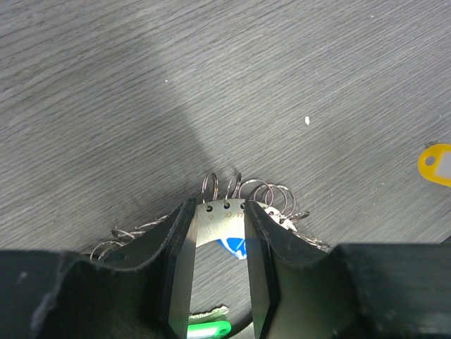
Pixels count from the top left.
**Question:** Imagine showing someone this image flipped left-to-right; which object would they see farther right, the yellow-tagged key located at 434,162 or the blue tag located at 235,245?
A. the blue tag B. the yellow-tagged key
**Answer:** A

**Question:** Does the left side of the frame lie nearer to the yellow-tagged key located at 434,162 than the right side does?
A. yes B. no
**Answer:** B

